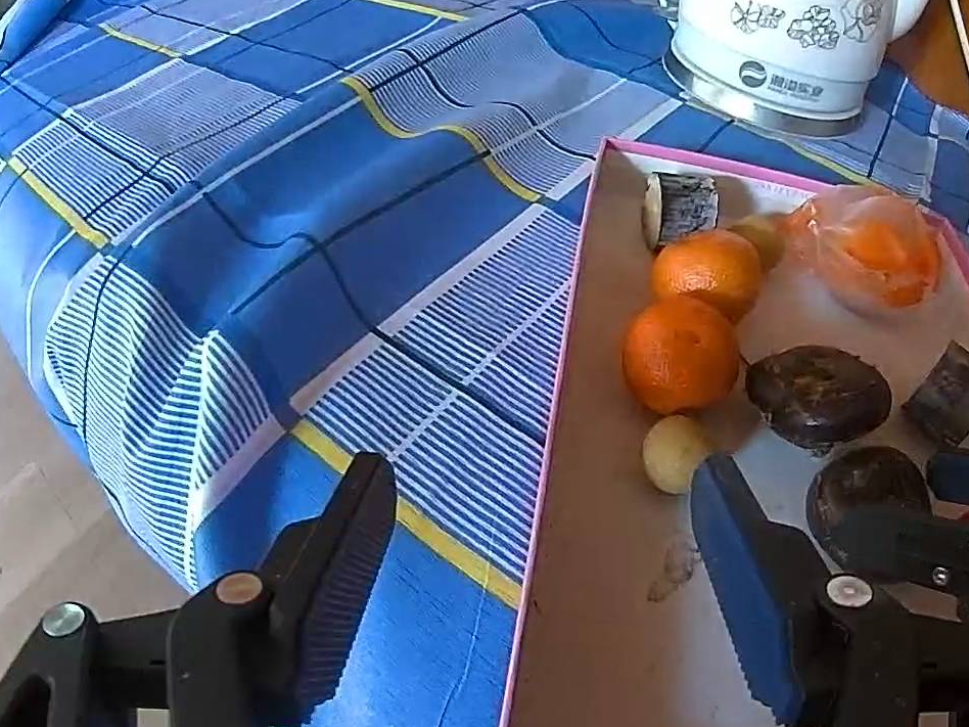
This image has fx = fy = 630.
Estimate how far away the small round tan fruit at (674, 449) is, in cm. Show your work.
Real size ≈ 2.2 cm
Endpoints: (653, 484), (693, 420)
Size in pixels = √((693 − 653)² + (484 − 420)²) = 75 px
Distance from the camera = focal length × real size / size in pixels = 630 × 2.2 / 75 = 18.5 cm
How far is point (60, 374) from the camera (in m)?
0.227
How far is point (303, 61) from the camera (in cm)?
38.8
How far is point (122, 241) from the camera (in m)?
0.227
